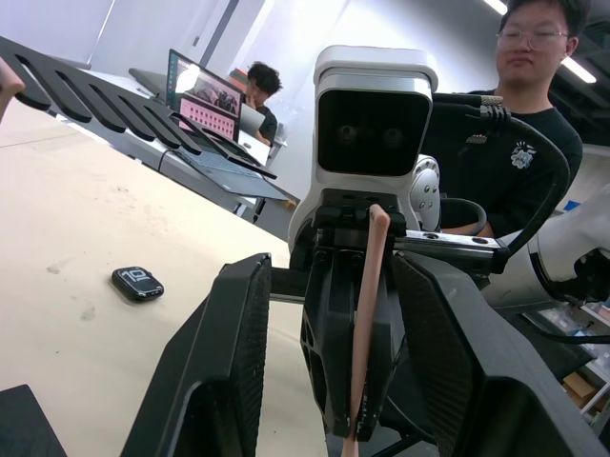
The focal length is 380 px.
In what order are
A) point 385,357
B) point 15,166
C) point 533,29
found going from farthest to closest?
point 533,29
point 15,166
point 385,357

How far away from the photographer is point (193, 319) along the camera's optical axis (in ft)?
0.234

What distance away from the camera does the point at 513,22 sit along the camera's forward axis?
2.842ft

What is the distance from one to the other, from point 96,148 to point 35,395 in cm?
43.4

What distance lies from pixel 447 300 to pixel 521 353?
1.4cm

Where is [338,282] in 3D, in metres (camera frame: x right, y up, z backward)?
(0.011, -0.017, -0.121)

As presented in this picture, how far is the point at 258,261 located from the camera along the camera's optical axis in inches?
3.52

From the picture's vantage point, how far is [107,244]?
36.3 centimetres

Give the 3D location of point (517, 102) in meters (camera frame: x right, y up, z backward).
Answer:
(0.505, 0.299, -0.886)

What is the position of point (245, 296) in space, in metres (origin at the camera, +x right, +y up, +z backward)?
(-0.011, -0.013, -0.072)

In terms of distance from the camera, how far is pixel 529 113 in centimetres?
88.3

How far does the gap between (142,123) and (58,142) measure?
0.497 metres

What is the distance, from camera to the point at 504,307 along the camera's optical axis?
0.948 feet

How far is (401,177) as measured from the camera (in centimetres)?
15.1

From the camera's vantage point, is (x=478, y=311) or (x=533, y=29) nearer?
(x=478, y=311)

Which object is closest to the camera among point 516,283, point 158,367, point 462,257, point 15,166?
point 158,367

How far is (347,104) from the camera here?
13.1 cm

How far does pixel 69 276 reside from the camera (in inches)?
11.71

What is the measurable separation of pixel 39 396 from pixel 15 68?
20.0 centimetres

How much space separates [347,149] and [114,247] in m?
0.304

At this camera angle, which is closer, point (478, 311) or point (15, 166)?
point (478, 311)

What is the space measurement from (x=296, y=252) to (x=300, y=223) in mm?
14

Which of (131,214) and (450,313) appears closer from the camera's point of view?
(450,313)
